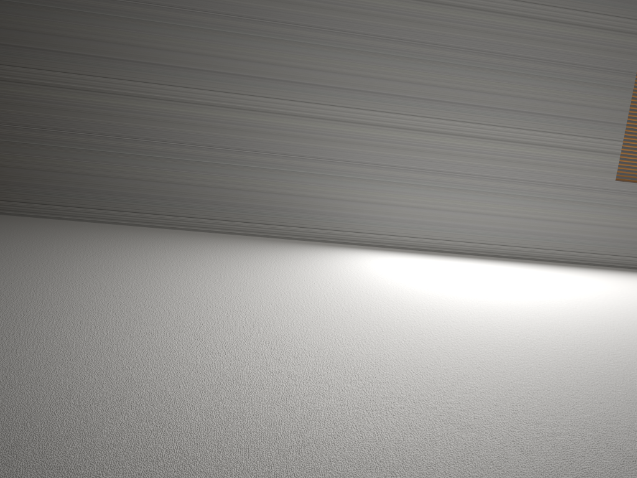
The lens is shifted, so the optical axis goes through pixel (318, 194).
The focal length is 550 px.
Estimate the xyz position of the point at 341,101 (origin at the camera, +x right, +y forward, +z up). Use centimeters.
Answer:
(16, 378, 64)

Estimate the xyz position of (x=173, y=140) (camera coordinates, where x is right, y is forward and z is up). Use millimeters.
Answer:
(-970, 3671, 365)

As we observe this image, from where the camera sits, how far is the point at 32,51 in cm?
347

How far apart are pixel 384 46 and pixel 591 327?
2155 millimetres

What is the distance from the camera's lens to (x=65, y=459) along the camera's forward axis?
133 cm

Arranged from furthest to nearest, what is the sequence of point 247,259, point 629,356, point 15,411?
point 247,259 > point 629,356 > point 15,411

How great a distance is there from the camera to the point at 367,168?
387 centimetres

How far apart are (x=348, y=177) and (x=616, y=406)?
227cm

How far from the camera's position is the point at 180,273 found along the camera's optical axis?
284cm

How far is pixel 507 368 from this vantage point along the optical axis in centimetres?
215

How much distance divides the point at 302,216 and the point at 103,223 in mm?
1344

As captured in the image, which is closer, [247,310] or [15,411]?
[15,411]

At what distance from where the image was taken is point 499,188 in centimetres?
402

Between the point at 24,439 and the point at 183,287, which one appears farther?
the point at 183,287

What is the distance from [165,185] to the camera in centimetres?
371

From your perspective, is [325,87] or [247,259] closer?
[247,259]

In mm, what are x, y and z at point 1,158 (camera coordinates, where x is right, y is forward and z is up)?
(-2046, 3551, 236)

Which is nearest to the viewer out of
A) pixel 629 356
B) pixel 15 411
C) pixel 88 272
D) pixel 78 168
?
pixel 15 411

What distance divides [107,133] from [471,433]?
2.91 meters

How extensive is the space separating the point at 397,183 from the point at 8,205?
2.62 metres

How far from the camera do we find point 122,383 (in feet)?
5.59

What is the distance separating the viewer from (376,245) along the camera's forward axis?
397 centimetres

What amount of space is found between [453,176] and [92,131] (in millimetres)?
2491
